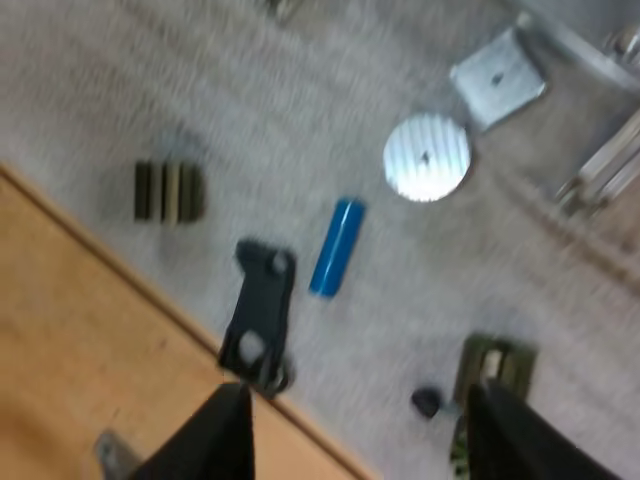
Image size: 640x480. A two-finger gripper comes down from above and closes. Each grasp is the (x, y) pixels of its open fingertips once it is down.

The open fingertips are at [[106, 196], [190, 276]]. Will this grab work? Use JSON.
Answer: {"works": false, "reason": "slips"}

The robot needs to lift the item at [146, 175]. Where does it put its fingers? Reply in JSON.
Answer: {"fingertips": [[127, 182], [228, 204]]}

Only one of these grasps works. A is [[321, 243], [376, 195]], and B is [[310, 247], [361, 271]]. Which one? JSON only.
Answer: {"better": "B", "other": "finger_hits_object"}

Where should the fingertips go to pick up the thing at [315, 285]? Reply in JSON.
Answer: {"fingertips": [[311, 237], [367, 258]]}

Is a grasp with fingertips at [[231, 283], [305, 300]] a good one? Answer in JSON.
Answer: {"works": true}

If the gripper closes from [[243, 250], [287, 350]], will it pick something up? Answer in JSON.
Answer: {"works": false, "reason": "too_narrow"}

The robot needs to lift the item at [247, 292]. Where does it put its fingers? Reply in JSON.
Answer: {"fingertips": [[221, 315], [302, 321]]}

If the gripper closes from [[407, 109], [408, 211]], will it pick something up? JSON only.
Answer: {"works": true}

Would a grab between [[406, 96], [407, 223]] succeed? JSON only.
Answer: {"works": true}

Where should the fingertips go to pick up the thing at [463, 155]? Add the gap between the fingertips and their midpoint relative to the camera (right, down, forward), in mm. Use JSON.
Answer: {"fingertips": [[426, 95], [428, 222]], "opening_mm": 76, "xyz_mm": [60, -55, 369]}

